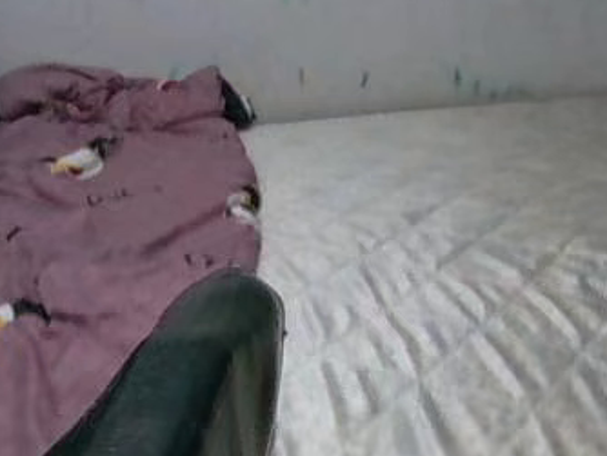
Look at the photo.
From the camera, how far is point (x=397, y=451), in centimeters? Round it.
49 cm.

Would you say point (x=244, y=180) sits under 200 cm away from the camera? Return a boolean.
True

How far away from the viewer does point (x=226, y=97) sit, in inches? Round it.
52 in.

